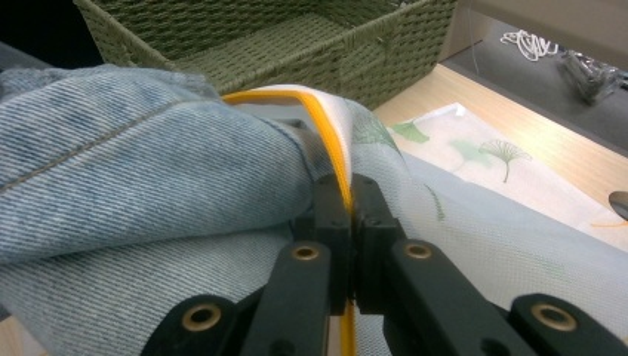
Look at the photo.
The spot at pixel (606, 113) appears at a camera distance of 157.8 centimetres.
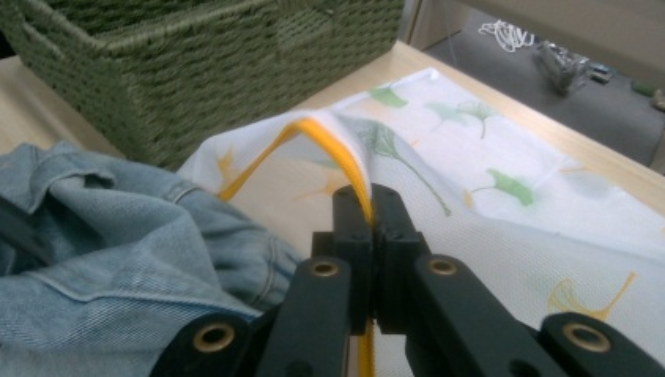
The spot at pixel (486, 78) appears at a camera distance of 175.3 centimetres.
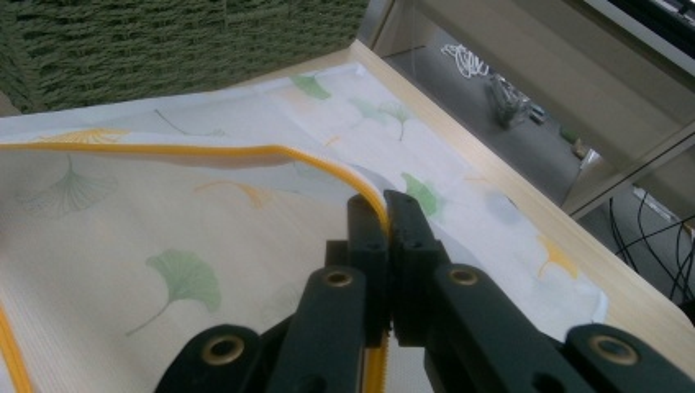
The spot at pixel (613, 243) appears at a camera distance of 156.5 centimetres.
